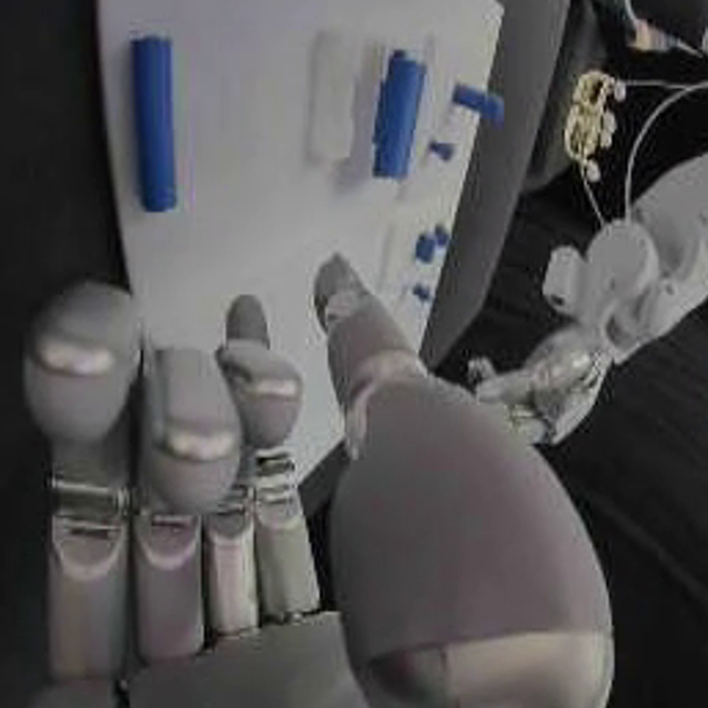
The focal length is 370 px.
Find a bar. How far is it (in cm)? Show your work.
Pixel: (152, 122)
Opposite edges: (150, 36), (156, 210)
Apparent span = sqrt((156 - 150)**2 + (210 - 36)**2) = 174 px
Real span ~ 5.0 cm
Depth = focal length * real span / apparent span = 370 * 5.0 / 174 = 10.6 cm
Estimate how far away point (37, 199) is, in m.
0.102
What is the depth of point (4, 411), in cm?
12.3
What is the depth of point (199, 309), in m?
0.180
